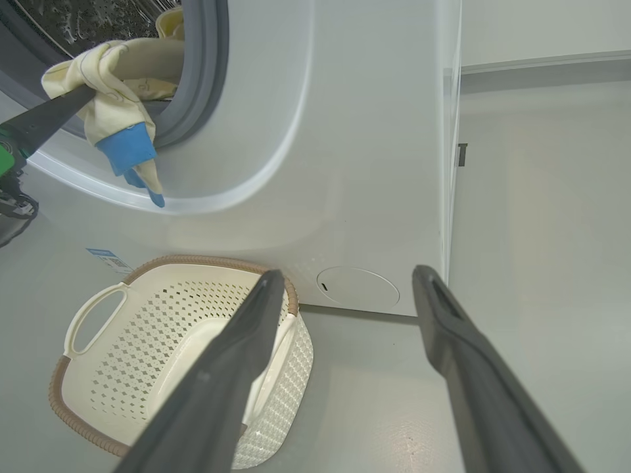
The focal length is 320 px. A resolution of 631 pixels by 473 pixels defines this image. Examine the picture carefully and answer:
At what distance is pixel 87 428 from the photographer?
0.34 metres

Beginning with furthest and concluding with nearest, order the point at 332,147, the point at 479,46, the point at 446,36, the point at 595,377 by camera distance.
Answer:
the point at 479,46 > the point at 595,377 > the point at 332,147 > the point at 446,36

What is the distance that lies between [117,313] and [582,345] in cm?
61.1

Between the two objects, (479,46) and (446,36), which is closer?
(446,36)

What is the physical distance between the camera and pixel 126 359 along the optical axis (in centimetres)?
48.3

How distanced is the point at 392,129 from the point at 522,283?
0.35 metres

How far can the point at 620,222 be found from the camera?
444mm

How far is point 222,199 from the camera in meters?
0.36

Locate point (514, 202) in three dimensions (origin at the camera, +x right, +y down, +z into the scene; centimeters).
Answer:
(34.7, -5.9, 53.0)

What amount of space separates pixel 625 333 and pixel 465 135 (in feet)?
1.56

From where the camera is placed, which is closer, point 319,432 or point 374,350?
point 319,432

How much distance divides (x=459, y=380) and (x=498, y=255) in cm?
48.1

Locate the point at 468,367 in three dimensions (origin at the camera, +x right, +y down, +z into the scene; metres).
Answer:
(0.033, 0.028, 0.066)

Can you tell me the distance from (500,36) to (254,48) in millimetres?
669

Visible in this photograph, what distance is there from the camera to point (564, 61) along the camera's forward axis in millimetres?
644

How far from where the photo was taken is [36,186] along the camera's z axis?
45.6cm

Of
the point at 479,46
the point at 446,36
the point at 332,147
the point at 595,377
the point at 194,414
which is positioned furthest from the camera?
the point at 479,46

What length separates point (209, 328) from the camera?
0.56m

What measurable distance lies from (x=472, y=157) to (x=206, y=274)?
542mm

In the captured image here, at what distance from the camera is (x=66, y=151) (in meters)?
0.41

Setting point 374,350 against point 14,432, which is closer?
point 374,350

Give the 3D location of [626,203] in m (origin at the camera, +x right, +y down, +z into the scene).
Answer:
(0.498, -0.053, 0.462)

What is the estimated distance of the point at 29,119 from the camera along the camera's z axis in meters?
0.25
